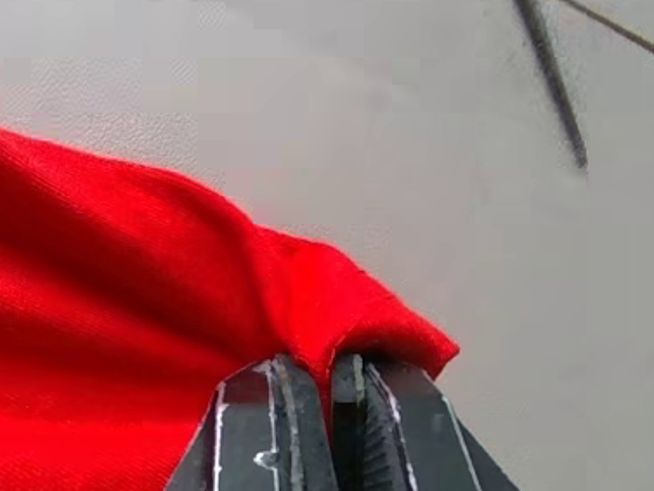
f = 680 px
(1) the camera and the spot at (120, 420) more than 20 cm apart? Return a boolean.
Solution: False
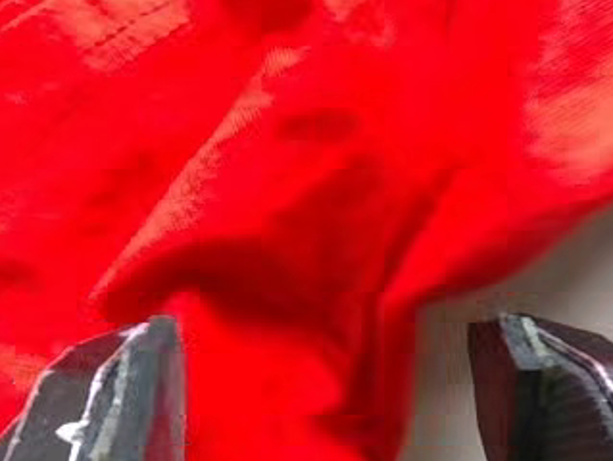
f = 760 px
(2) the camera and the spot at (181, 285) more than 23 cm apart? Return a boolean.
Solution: False
